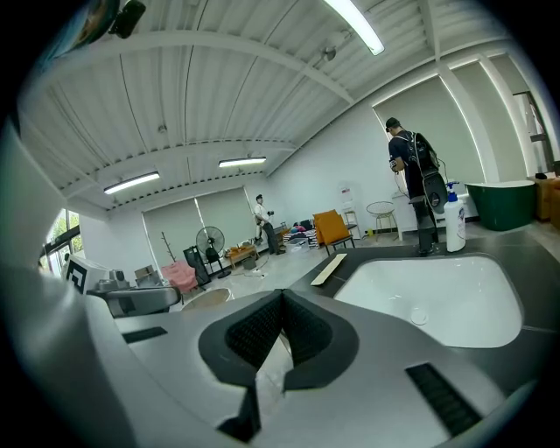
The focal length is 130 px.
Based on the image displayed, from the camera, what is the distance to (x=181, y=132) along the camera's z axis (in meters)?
1.647

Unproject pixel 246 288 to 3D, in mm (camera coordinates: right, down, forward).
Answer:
(-704, 1237, 2359)

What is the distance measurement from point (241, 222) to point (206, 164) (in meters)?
2.263

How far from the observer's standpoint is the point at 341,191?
277.8 cm

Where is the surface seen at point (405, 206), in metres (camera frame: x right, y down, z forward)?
(1.952, -0.278, 1.645)

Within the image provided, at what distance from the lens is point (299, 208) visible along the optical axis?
4337mm

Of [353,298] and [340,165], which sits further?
[340,165]

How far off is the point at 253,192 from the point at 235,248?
2.183 meters

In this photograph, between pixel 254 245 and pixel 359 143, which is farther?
pixel 254 245

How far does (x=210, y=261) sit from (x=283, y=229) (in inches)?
109.07

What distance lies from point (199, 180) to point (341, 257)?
14.995 feet

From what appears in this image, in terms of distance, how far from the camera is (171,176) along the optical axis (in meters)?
2.707

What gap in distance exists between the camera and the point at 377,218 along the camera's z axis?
7.620ft

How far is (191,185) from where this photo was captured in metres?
3.705

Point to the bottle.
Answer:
(452, 222)

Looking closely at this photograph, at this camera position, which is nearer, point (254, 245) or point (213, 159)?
point (213, 159)

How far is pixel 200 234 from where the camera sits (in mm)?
3310

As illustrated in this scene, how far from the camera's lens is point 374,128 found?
6.491 feet
